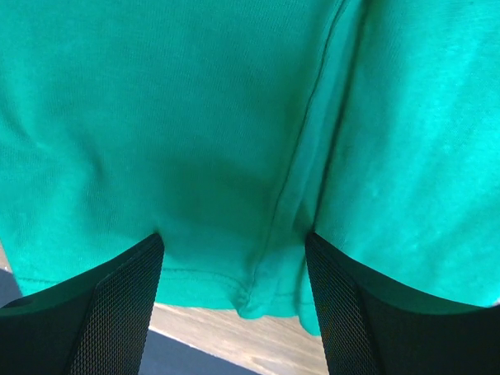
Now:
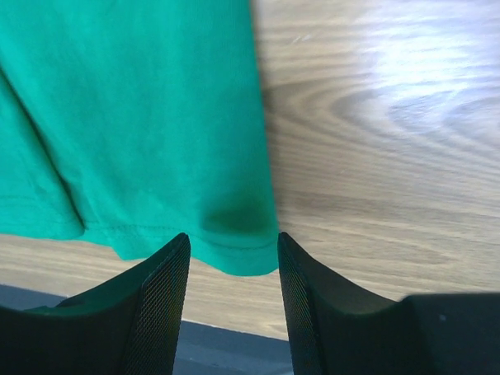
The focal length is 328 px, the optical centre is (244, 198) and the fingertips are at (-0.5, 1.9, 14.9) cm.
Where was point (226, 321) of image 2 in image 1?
[212, 345]
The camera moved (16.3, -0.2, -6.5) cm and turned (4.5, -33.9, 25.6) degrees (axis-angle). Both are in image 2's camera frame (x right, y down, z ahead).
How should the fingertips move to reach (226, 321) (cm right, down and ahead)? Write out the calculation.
In image 1: (212, 345)
Lens distortion: small
With the camera's turn undone = (212, 345) rotated by (-4.5, 33.9, -25.6) degrees = (515, 360)
Shift in x = 515 - 226 = 289 px
Pixels from centre = 515 - 244 = 271 px
Depth = (focal length × move right - pixels from centre × move ahead) / shift = (328 × 16.3 - 271 × (-6.5)) / 289 = (5346.4 - (-1761.5)) / 289 = 7107.9 / 289 = 24.6 cm
Right of the camera = (x - centre x) × depth / focal length = (226 - 244) × 24.6 / 328 = -1.4 cm
Down from the camera = (y - centre y) × depth / focal length = (321 - 198) × 24.6 / 328 = 9.2 cm
From the fingertips = (right, down, depth) - fingertips = (-1.4, 9.2, 24.6) - (-0.5, 1.9, 14.9) = (-0.9, 7.3, 9.7) cm
Is that point where the fingertips would close? no
